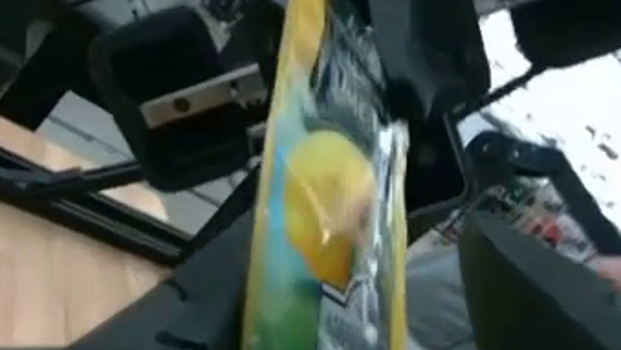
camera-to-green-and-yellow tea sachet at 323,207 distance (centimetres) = 9.1
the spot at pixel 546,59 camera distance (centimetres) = 21.1
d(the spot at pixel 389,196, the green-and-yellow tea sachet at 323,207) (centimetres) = 2.6
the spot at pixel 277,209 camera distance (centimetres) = 8.2
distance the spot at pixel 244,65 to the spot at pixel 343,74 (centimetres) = 11.1
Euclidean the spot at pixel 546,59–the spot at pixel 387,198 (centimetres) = 13.0
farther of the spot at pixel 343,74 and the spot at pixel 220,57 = spot at pixel 220,57
